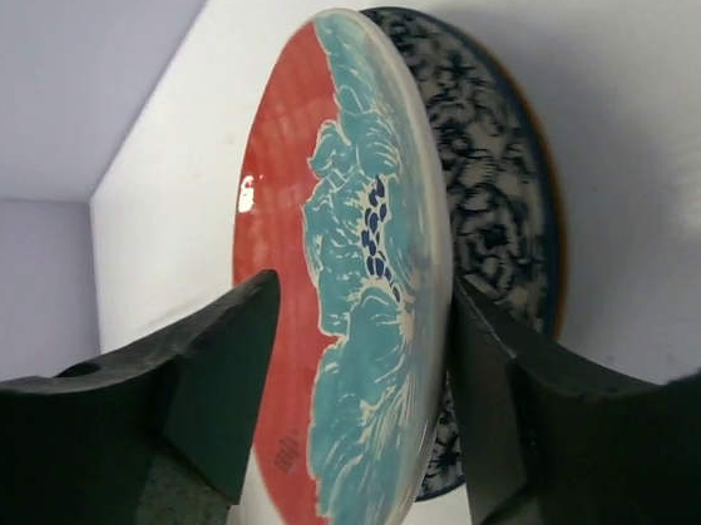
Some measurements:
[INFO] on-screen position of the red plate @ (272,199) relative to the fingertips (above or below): above
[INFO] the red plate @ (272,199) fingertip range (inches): 4.4
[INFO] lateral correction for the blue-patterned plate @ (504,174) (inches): right by 1.8
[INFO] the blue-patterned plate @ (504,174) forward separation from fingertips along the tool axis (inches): 1.2
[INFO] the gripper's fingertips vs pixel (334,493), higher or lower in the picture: higher
